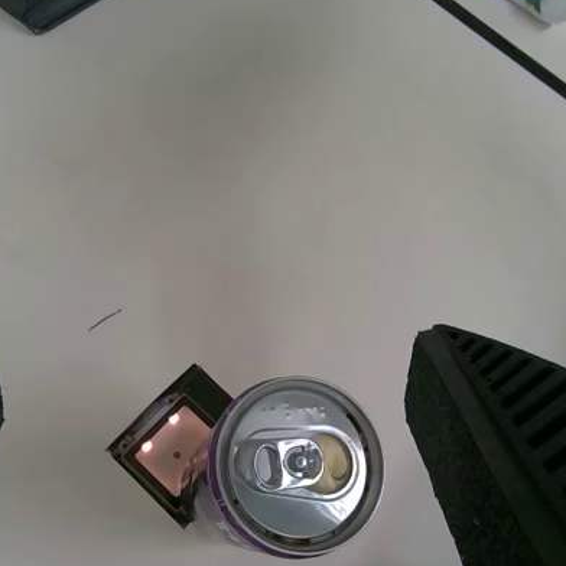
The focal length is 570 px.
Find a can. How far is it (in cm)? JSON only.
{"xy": [286, 477], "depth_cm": 17.3}
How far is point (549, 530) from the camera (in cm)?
6.9
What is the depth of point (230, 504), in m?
0.170
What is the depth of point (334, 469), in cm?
17.6
